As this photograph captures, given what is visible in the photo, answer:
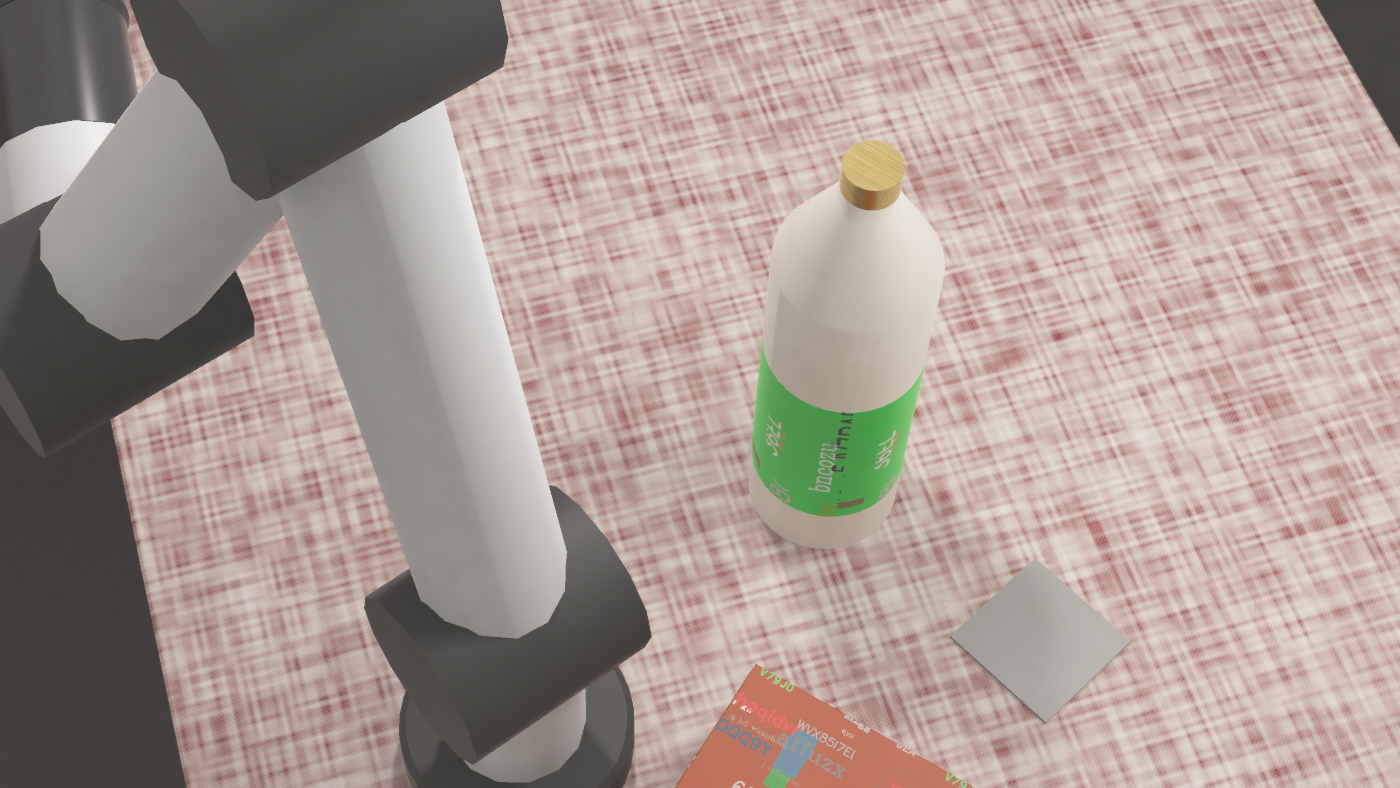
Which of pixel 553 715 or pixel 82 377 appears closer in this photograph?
pixel 82 377

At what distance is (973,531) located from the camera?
4.340 ft

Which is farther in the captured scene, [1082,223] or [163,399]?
[1082,223]

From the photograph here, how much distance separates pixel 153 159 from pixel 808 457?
466 mm

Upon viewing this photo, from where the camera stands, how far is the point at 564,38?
1.507 metres

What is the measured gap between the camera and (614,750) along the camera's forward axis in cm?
120.7

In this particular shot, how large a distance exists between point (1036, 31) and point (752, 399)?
0.354 m

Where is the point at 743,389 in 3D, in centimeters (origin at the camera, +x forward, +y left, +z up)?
(136.9, -2.6, 0.3)

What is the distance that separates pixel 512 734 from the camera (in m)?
1.092

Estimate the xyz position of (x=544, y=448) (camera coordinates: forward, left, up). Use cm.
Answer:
(134.3, 9.3, -3.2)

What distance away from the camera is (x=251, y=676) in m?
1.260

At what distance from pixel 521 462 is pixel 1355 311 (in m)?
0.645

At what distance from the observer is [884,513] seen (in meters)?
1.312

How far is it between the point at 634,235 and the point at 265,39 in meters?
0.646

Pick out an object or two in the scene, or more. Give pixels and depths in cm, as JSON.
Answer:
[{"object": "tile", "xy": [1040, 640], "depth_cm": 128.5}]

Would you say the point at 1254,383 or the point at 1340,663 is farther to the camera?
the point at 1254,383

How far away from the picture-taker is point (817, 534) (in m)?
1.299

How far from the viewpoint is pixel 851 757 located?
117.0 cm
